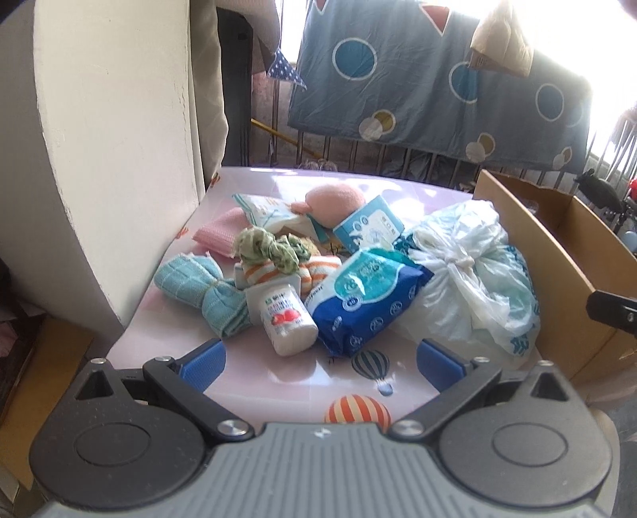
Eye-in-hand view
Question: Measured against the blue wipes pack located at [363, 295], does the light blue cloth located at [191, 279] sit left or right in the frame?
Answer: left

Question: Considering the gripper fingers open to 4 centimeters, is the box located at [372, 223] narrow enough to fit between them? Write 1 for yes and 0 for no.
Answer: 0

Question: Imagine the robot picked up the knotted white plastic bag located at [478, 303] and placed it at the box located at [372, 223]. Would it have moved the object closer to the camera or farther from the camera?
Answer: farther

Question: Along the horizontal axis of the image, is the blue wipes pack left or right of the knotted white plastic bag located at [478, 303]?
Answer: left

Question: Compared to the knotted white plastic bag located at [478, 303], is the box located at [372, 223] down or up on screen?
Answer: up

